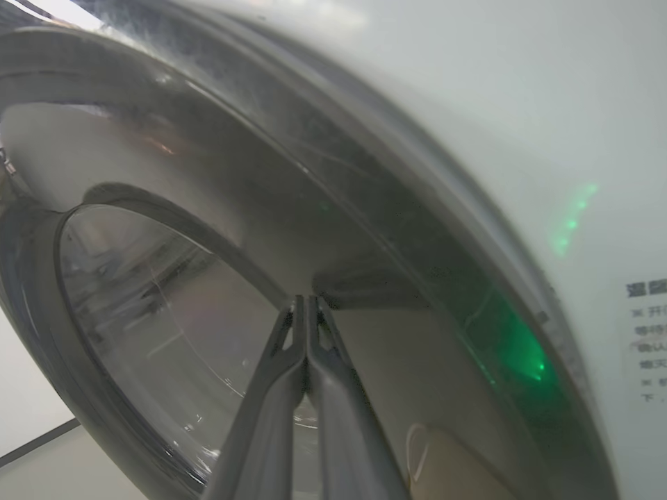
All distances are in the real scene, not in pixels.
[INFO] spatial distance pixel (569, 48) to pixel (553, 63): 0.4cm
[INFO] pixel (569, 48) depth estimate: 7.9cm
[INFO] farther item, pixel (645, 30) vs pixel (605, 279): pixel (605, 279)
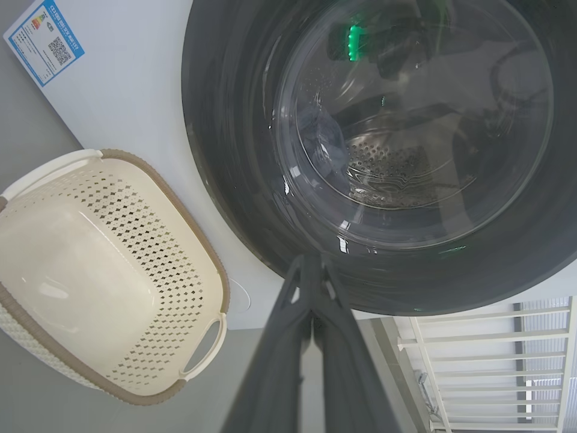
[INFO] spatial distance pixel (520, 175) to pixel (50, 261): 58.3cm
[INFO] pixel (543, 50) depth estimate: 23.2cm
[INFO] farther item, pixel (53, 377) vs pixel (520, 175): pixel (53, 377)
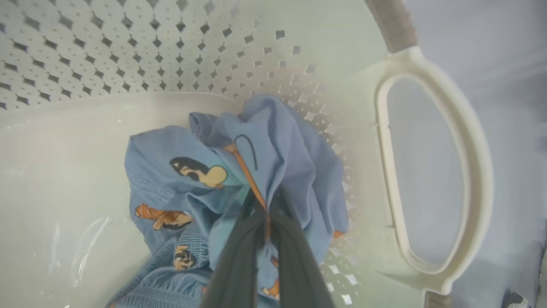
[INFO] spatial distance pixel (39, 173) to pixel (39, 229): 4.1cm
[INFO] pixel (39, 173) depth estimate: 14.2cm
